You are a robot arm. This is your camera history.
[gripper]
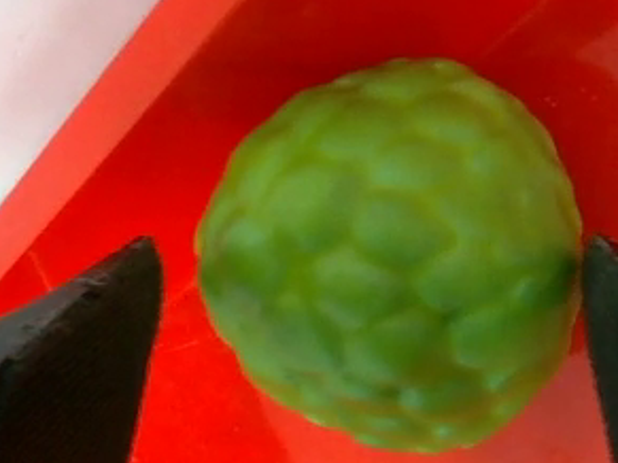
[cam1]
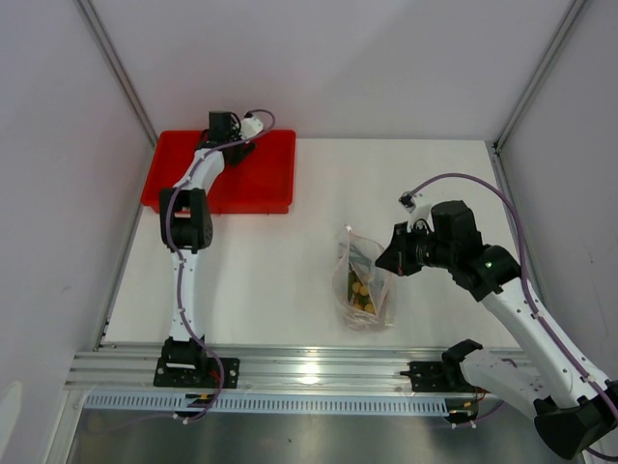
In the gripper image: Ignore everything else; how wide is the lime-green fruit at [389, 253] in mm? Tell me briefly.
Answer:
67 millimeters, roughly.
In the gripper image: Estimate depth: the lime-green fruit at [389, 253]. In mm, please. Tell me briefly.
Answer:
The camera is 129 millimeters from the lime-green fruit at [389, 253].
